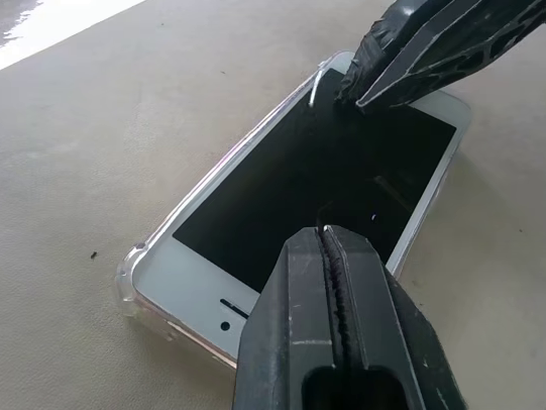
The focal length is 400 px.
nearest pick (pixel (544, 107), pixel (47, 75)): pixel (47, 75)
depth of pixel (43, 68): 144 mm
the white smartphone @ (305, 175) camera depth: 124 mm
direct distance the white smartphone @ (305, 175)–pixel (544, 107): 122 mm
